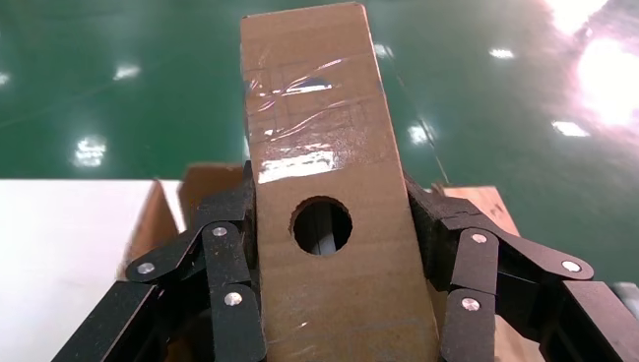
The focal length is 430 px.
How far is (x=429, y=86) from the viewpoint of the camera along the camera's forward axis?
198.9cm

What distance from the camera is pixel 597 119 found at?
6.447 ft

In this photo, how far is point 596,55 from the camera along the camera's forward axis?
2252 mm

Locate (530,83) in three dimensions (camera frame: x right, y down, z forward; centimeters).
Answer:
(100.3, -46.9, 207.7)

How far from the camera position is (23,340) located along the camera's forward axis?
528mm

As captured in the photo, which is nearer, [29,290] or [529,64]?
[29,290]

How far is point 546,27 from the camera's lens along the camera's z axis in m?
2.371

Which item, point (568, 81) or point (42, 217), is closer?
point (42, 217)

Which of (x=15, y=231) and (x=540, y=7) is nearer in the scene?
(x=15, y=231)

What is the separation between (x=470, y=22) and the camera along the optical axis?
2334mm

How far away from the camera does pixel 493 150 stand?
1.785 m

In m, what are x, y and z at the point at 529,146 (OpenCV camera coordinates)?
(0.874, -0.147, 1.826)

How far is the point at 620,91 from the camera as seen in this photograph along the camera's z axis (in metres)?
2.093

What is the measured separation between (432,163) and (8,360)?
147.3 cm

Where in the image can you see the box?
[329, 225]

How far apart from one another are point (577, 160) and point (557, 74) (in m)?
0.559

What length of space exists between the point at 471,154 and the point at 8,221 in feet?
5.152

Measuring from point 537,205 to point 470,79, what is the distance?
0.712m
